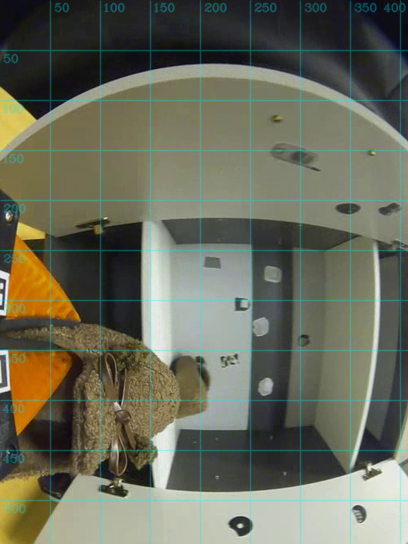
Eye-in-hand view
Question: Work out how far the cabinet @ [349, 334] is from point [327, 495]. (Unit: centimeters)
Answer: 32.4 cm

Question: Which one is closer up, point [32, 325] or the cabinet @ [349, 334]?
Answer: point [32, 325]

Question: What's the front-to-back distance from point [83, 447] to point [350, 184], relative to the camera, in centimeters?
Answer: 12.0 cm

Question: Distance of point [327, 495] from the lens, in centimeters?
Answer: 26.9 cm

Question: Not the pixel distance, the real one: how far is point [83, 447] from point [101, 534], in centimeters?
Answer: 30.4 cm

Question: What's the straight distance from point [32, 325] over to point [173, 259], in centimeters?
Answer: 52.7 cm

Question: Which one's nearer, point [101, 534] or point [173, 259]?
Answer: point [101, 534]

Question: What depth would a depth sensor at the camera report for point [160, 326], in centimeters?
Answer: 42.6 cm

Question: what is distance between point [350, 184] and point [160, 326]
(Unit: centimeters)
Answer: 37.8 cm

